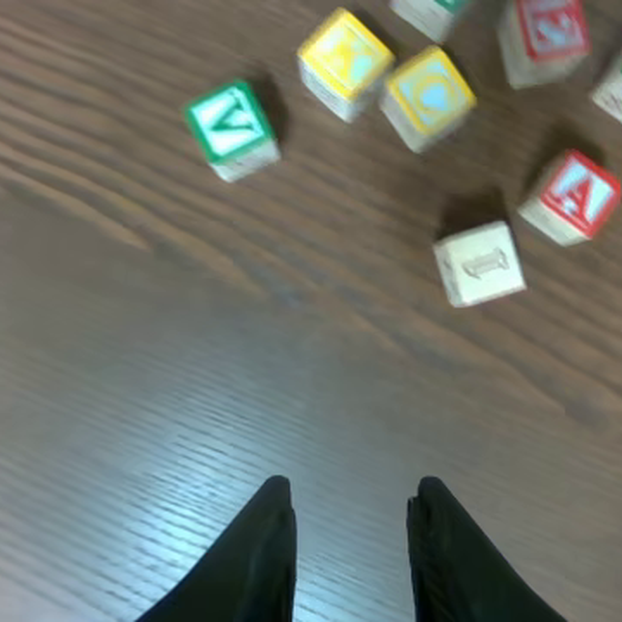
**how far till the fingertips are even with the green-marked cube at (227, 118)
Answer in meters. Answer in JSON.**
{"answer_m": 0.188}

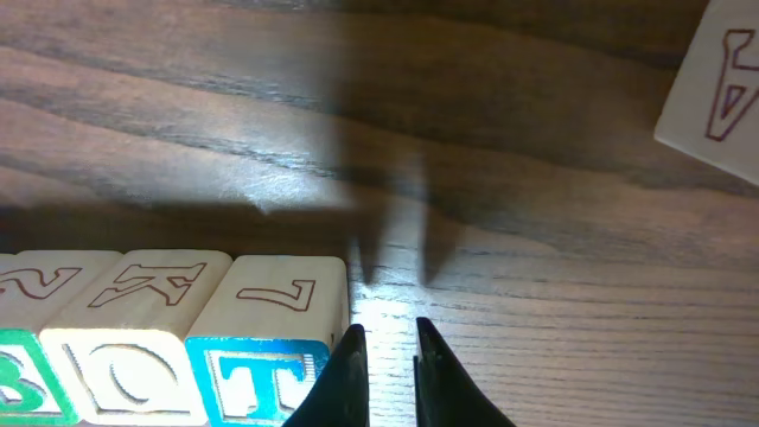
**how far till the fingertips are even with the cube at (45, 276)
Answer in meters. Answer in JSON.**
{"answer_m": 0.009}

